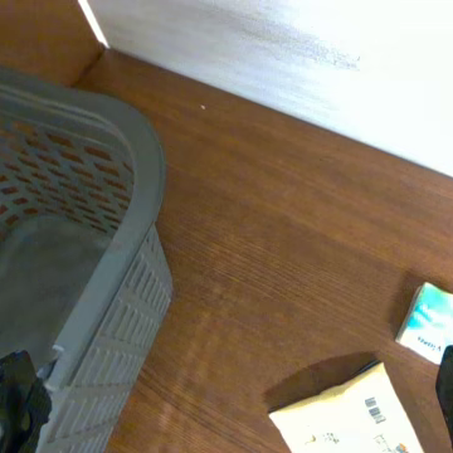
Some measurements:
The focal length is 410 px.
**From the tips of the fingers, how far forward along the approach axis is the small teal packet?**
302 millimetres.

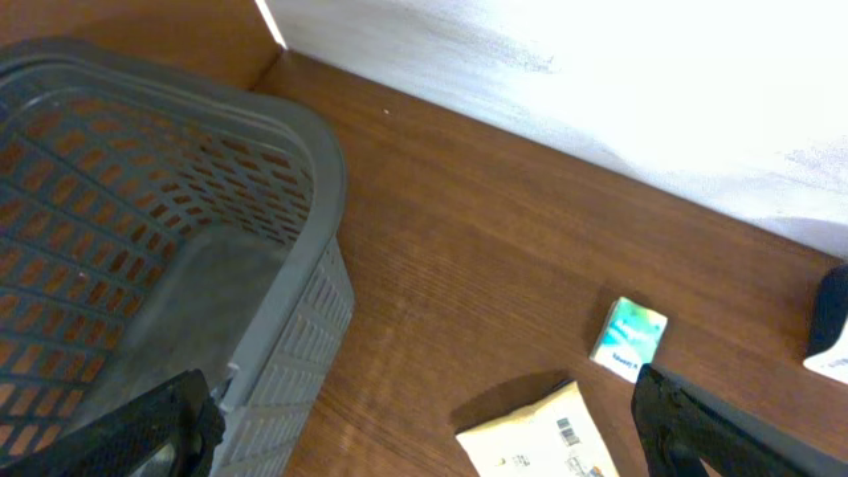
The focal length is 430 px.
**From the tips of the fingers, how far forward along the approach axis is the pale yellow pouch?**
219 millimetres.

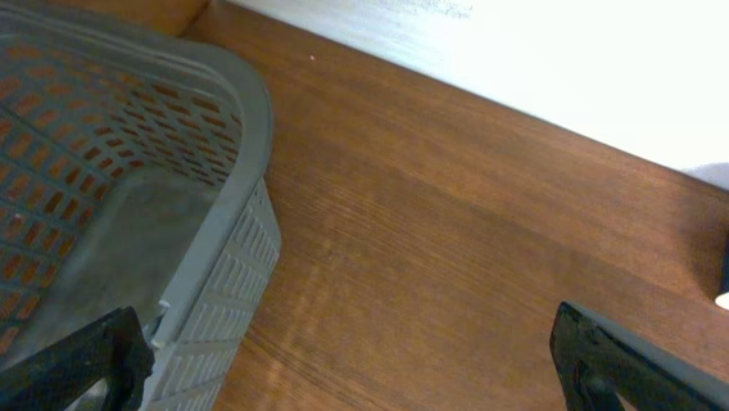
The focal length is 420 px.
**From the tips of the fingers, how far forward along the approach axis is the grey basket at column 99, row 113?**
342 millimetres.

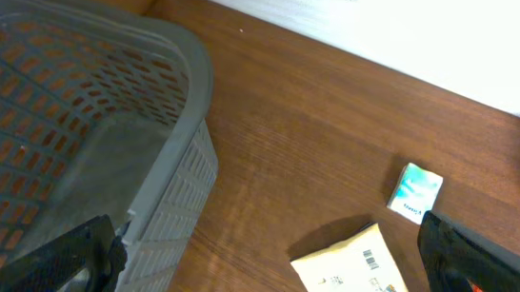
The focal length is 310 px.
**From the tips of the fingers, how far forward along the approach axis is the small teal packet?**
290 millimetres.

